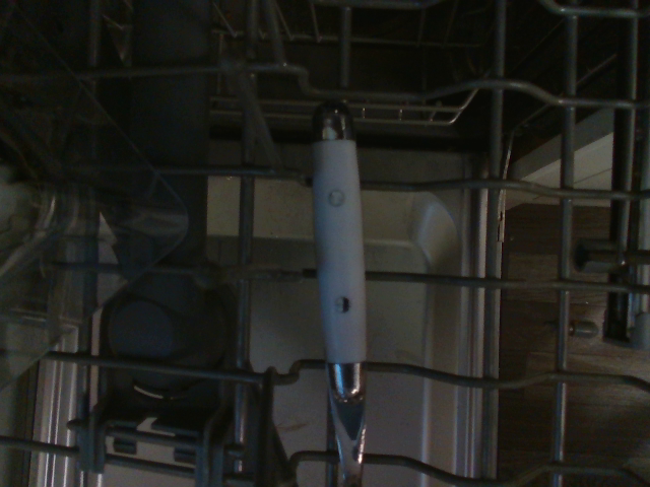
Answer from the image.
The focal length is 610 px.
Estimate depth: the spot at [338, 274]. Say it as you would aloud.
twenty-one centimetres
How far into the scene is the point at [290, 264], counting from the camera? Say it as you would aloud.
fifty-eight centimetres
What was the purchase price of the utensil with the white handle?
The photo cannot show this.
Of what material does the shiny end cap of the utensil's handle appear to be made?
Polished metal
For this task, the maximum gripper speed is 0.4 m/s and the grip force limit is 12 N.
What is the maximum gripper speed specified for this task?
The maximum gripper speed is 0.4 m/s.
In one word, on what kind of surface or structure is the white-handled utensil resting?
Rack
